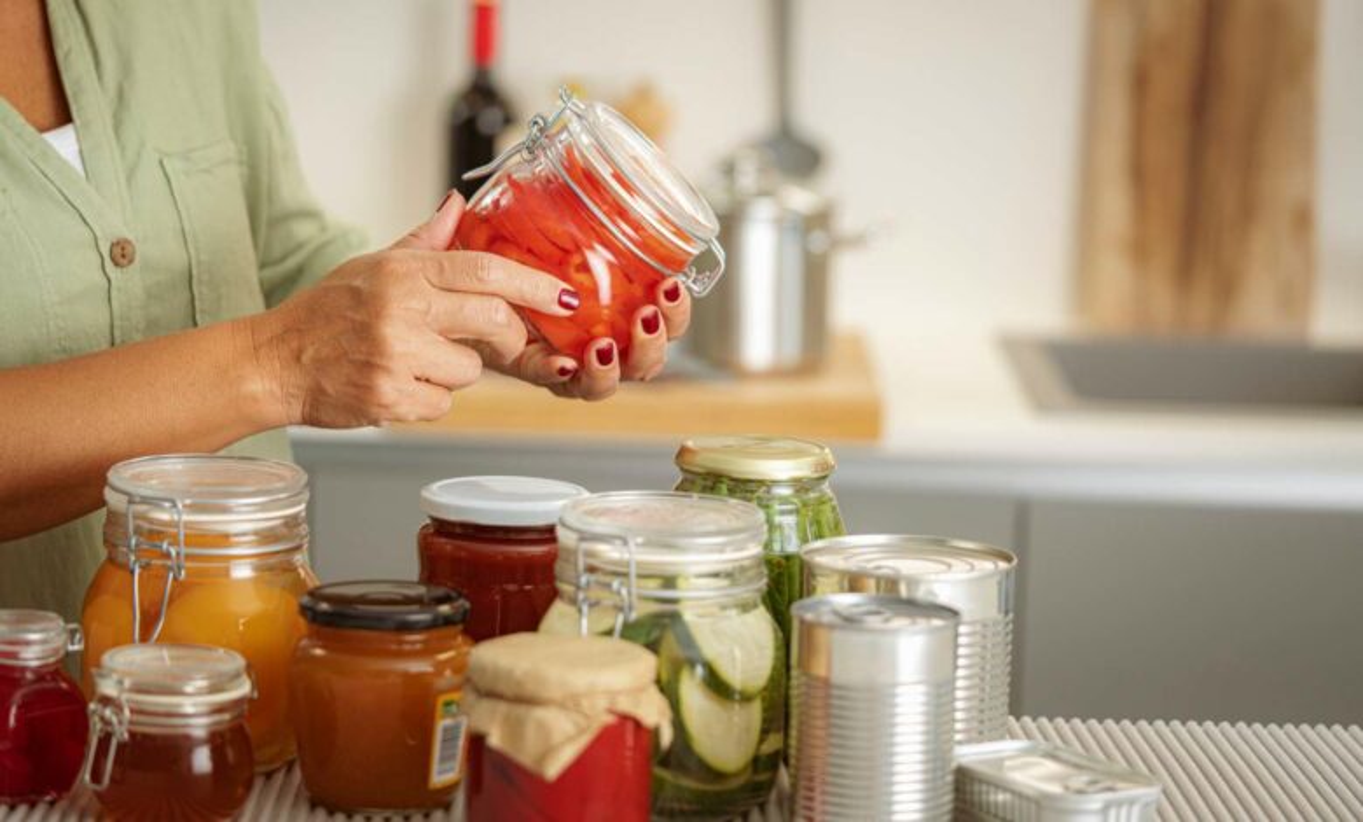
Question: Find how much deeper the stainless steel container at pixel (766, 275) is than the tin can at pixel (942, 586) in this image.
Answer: 126cm.

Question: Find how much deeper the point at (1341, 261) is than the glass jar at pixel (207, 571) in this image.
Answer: 155cm.

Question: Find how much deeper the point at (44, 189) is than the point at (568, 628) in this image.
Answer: 39cm.

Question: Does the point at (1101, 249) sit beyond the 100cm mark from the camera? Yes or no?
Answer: Yes.

